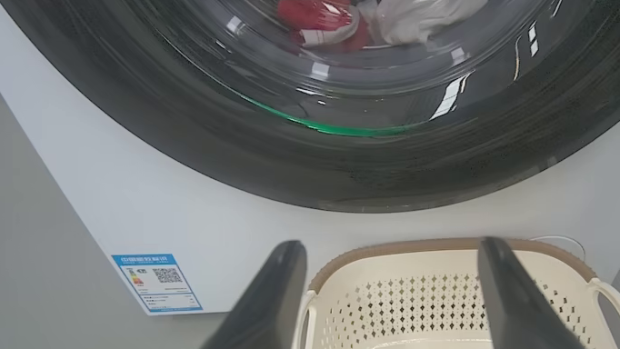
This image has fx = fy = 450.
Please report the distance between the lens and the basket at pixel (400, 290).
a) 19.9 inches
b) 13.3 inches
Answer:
a) 19.9 inches
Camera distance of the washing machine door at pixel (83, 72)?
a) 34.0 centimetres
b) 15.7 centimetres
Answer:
a) 34.0 centimetres
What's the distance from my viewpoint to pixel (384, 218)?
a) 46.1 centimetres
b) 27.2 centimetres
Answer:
a) 46.1 centimetres
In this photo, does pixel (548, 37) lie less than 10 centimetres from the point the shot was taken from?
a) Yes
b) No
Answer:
b) No
